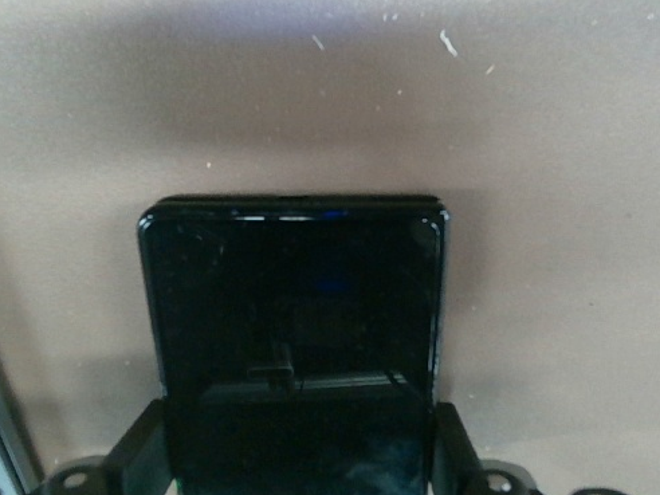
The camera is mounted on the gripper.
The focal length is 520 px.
Point (564, 483) is more remote from the camera than point (424, 73) by five centimetres.
For point (254, 417) versus point (517, 12), the deeper object is point (254, 417).
Point (369, 270) sits twelve centimetres from the camera.
